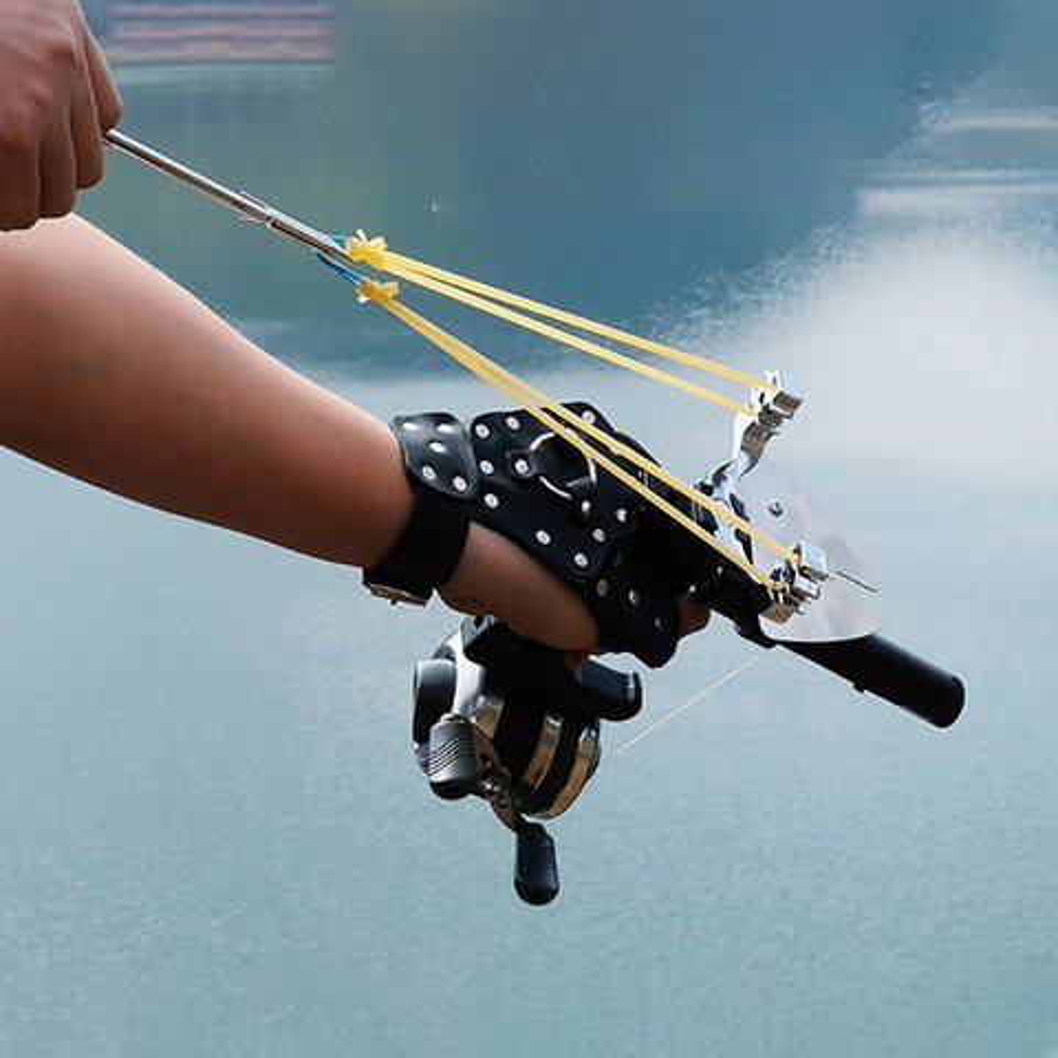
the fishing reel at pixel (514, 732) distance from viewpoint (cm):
122
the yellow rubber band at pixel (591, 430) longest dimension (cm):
22
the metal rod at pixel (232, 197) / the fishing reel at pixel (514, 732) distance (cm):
30
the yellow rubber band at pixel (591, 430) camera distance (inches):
46
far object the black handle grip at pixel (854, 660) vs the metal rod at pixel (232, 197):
black handle grip
